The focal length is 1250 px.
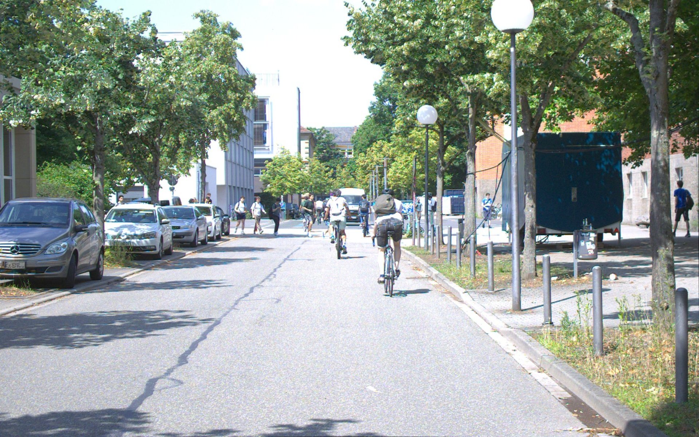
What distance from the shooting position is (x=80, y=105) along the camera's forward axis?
2696 cm

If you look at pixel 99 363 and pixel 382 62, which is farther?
pixel 382 62

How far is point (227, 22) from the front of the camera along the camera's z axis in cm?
5291

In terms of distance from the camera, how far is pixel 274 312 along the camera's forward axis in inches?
668

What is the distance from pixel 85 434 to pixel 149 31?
21890 millimetres

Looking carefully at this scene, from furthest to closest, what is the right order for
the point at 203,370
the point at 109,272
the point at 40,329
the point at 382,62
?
1. the point at 382,62
2. the point at 109,272
3. the point at 40,329
4. the point at 203,370

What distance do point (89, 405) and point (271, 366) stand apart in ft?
8.07

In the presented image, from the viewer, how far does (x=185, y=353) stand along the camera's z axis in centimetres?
1246

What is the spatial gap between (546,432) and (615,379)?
185 centimetres

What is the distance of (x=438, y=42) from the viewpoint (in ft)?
95.0

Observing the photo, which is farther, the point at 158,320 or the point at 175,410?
the point at 158,320

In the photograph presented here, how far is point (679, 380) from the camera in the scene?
964 cm

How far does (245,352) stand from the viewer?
1250 centimetres

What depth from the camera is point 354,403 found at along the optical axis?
9.39 metres

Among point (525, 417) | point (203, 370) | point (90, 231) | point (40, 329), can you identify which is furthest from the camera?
point (90, 231)

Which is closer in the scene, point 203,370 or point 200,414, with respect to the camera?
point 200,414

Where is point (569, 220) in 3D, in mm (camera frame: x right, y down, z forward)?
(5687, 155, 31976)

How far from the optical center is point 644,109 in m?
30.2

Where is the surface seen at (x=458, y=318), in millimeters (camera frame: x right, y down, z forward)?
(1418, 1319, 15843)

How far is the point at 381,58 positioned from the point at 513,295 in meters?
12.1

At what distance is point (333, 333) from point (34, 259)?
8902mm

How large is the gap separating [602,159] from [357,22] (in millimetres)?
7515

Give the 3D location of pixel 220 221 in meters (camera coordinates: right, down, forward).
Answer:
(-4.85, 0.30, 47.74)
